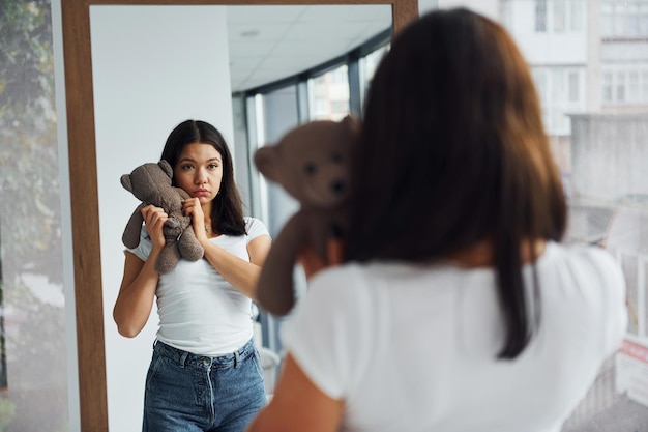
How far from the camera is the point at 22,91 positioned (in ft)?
6.58

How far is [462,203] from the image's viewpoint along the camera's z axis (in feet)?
2.02

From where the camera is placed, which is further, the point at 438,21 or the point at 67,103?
the point at 67,103

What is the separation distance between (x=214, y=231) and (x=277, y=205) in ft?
0.95

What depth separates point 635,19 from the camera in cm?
228

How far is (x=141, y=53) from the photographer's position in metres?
2.04

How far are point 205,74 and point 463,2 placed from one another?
0.88m

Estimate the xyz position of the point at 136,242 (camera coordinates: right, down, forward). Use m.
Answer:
(-0.44, 0.06, 1.65)

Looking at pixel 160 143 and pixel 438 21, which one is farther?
pixel 160 143

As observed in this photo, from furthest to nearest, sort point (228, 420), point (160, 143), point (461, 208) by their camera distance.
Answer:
point (160, 143) > point (228, 420) > point (461, 208)

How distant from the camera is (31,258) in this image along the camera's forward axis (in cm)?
205

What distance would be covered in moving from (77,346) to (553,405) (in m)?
1.66

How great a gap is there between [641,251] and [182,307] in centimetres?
153

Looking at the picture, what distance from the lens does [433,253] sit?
0.62 m

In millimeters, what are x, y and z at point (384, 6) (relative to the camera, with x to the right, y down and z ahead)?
(188, -650, 2203)

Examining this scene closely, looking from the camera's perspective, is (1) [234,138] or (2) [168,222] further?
(1) [234,138]

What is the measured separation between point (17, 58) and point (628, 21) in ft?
6.16

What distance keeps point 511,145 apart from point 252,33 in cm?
156

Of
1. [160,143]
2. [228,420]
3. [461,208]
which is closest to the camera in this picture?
[461,208]

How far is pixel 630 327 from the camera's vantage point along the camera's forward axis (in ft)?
7.54

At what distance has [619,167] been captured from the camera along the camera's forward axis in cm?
228

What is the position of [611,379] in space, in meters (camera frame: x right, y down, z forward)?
(0.94, 0.53, 2.31)

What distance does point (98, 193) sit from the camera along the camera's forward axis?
2031mm
